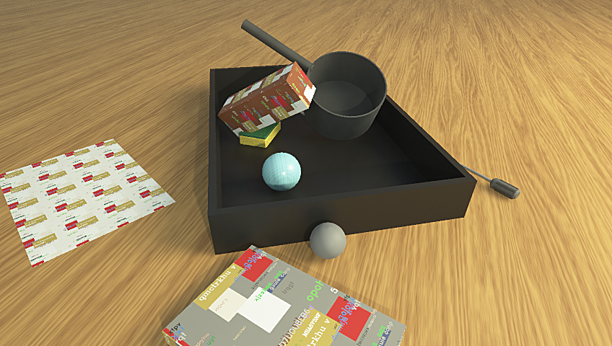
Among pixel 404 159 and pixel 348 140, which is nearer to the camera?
pixel 404 159

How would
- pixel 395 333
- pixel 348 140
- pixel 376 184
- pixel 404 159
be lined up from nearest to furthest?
pixel 395 333
pixel 376 184
pixel 404 159
pixel 348 140

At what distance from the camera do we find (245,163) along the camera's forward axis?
2.284 ft

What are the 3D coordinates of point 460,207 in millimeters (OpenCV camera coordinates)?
(248, 56, 563)

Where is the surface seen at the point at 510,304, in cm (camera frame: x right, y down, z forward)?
(25.9, 16.6, 44.4)

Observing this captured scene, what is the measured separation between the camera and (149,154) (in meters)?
0.73

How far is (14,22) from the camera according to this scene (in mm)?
1685

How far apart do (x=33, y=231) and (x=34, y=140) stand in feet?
1.09

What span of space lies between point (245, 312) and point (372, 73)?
22.53 inches

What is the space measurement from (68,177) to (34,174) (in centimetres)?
7.2

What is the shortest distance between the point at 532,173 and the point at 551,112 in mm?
343

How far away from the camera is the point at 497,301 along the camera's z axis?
0.45 meters

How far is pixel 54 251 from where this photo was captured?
1.666ft

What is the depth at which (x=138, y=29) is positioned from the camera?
1.60 meters

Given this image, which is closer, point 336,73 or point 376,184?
point 376,184

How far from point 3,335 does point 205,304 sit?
0.23m

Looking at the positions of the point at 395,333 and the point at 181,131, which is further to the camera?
the point at 181,131

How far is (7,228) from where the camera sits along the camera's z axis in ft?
1.79

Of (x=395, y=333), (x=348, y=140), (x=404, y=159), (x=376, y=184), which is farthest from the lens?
(x=348, y=140)

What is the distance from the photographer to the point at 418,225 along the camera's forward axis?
0.56m

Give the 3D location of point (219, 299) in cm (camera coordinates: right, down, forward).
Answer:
(-10.3, 15.1, 41.9)

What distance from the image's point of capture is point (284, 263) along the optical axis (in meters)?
0.47

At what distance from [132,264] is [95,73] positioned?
0.89 metres
